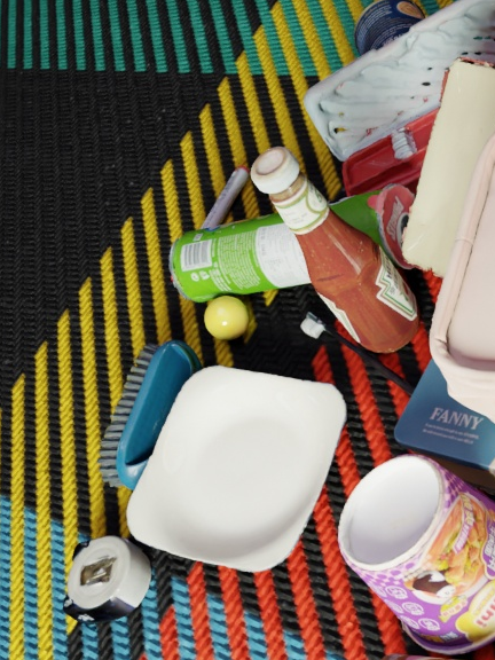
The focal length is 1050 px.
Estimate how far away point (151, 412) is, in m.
0.888
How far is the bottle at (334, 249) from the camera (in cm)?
80.8
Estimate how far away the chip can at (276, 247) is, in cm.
93.1
